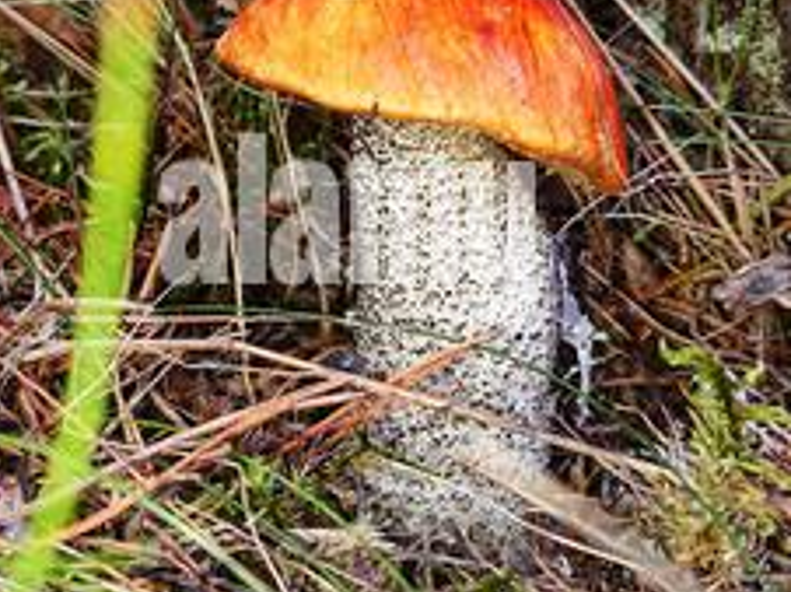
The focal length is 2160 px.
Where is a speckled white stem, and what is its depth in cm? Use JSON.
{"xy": [435, 303], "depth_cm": 43.5}
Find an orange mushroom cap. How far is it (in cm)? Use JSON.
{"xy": [435, 47], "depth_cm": 39.2}
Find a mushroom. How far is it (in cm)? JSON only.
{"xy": [442, 197], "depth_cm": 42.9}
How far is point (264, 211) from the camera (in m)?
0.49
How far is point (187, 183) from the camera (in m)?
0.49
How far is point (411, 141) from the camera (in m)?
0.43
